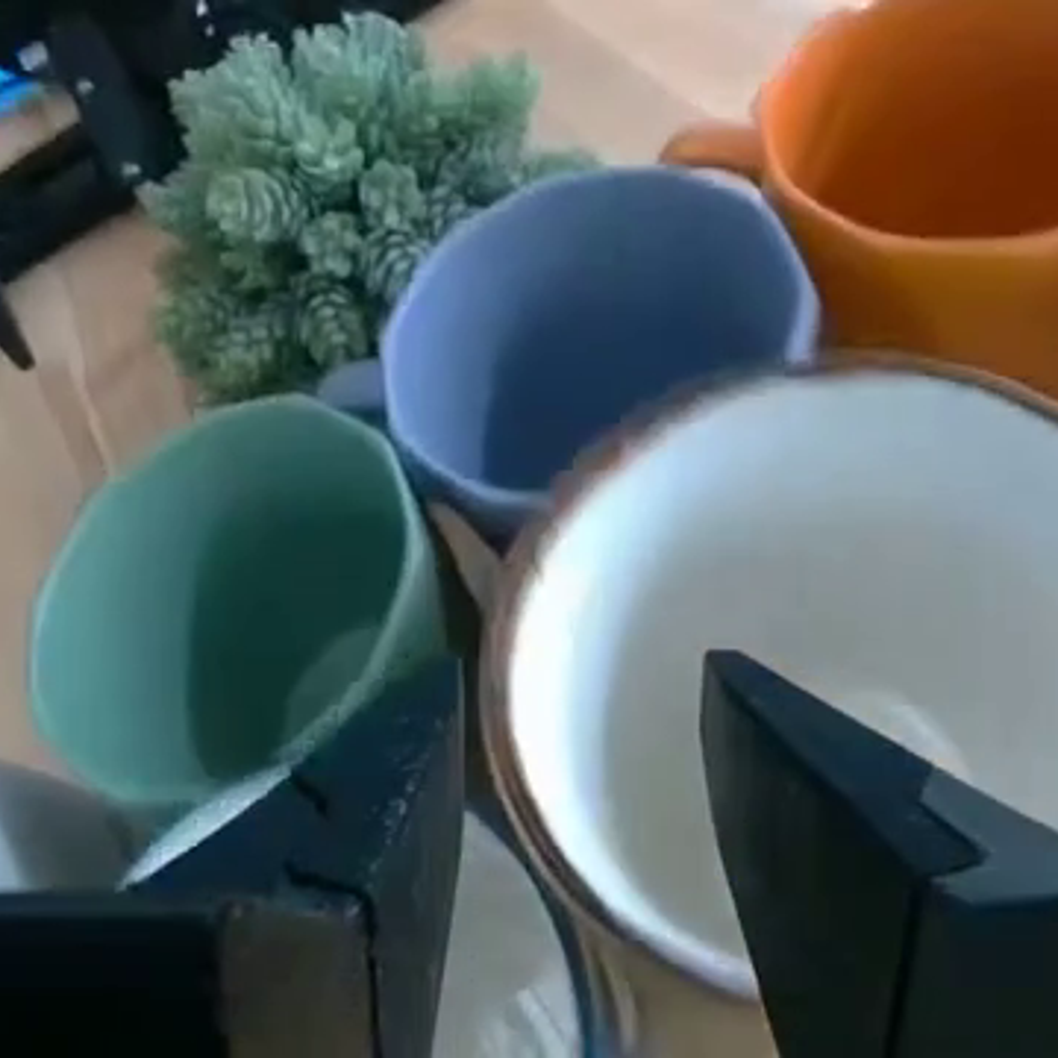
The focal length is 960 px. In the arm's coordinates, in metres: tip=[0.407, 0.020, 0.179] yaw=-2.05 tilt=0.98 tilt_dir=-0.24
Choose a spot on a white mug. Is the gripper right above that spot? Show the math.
White mug: pixel (862, 518)
Where the gripper would land: (646, 781)
Error right in the image ≈ 0.037 m
Error up in the image ≈ 0.037 m
Image right, in the arm's axes = (cos(yaw), sin(yaw)) = (cos(-2.05), sin(-2.05)) = (-0.461, -0.887)
Image up, in the arm's axes = (-sin(yaw), cos(yaw)) = (0.887, -0.461)
Move = error right · image right + error up · image up = 0.037 · (-0.461, -0.887) + 0.037 · (0.887, -0.461) = (0.016, -0.050) m
New position = tip + move = (0.407, 0.020) + (0.016, -0.050) = (0.423, -0.030) m
Distance to move = √(0.016² + (-0.050)²) = 0.052 m
Lined up (within 0.02 m)? 0.052 ≥ 0.02, so no
